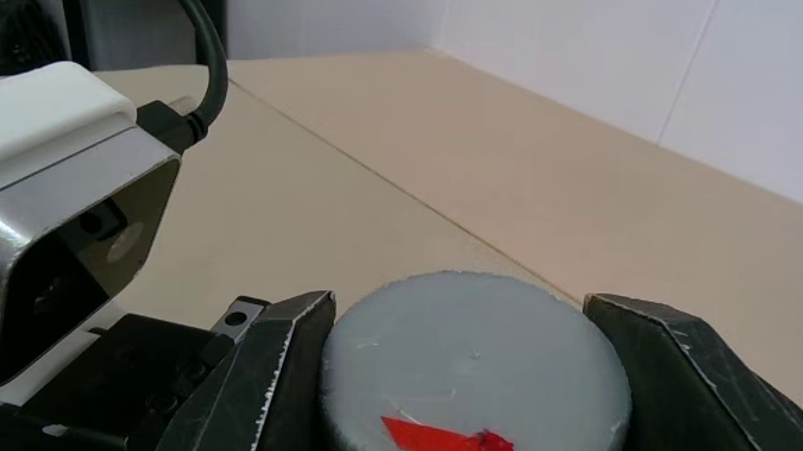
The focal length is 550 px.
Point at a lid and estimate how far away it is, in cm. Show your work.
Location: (472, 393)
Edge pixels: (322, 400), (629, 411)
Span in pixels = sqrt((629 - 322)^2 + (411 - 400)^2) = 307 px
Physical span ≈ 4.3 cm
Distance = focal length * physical span / span in pixels = 550 * 4.3 / 307 = 7.7 cm
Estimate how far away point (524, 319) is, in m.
0.088
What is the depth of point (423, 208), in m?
0.447
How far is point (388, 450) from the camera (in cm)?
6.9
